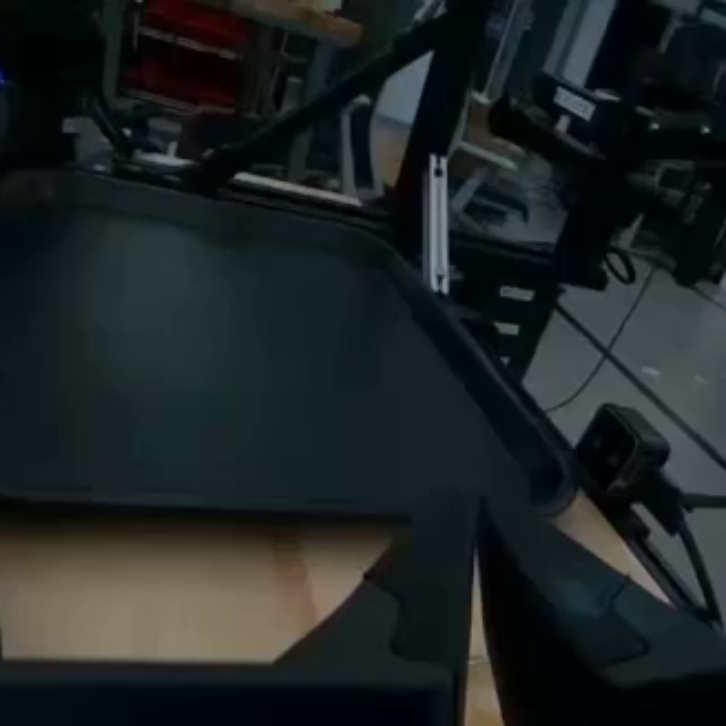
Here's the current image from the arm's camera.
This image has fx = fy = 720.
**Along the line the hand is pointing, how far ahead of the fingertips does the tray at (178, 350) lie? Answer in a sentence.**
In the gripper's forward direction, the gap from the tips to the tray at (178, 350) measures 0.335 m.

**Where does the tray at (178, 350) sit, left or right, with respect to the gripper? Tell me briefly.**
The tray at (178, 350) is positioned to the gripper's left.

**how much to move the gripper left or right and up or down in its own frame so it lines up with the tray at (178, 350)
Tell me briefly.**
The gripper should go 0.161 m left and 0.065 m down.

